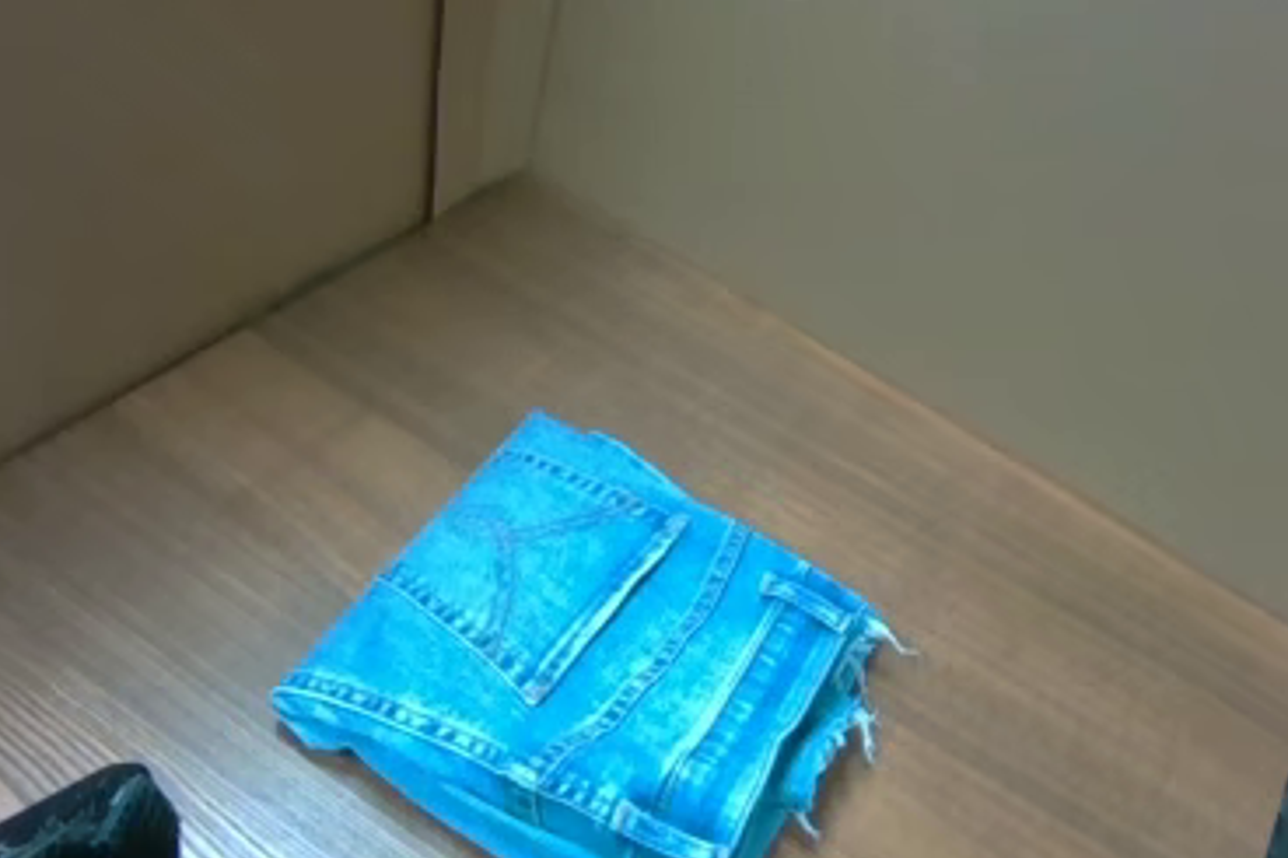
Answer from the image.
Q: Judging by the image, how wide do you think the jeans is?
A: around 238 mm
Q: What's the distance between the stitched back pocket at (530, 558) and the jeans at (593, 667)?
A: around 69 mm
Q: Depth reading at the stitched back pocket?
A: around 586 mm
